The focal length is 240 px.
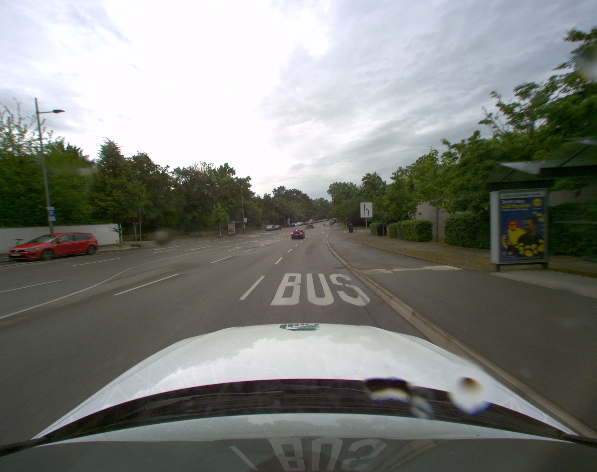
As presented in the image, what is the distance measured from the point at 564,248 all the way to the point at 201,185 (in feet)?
160

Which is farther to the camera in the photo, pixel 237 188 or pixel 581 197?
pixel 237 188

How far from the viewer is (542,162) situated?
5.98 m

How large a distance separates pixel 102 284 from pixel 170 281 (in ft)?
6.21

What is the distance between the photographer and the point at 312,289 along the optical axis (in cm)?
656

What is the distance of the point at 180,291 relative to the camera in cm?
639

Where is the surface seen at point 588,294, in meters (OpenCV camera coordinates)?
(5.29, 1.05, 4.52)

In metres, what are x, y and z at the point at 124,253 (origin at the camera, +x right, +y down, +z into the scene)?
(-12.74, 1.27, 17.57)

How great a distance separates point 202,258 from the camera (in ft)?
47.0

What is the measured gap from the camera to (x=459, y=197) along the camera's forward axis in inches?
411

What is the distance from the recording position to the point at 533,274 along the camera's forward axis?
635cm

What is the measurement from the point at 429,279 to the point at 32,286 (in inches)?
454

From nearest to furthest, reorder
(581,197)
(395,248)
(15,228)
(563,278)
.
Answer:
(563,278)
(581,197)
(395,248)
(15,228)

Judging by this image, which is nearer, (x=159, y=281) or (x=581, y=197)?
(x=159, y=281)

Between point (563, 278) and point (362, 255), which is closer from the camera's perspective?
point (563, 278)

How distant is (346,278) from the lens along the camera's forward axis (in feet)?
26.6

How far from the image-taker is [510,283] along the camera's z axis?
18.4 ft

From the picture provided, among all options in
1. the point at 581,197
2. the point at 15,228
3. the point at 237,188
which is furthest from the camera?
the point at 237,188

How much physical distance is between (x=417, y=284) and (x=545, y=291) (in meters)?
2.27

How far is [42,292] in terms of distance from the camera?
253 inches

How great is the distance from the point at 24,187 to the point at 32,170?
82.4 inches

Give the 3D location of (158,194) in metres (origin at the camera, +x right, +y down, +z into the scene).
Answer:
(-22.52, -6.60, 38.33)

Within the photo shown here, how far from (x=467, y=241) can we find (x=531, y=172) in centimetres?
933
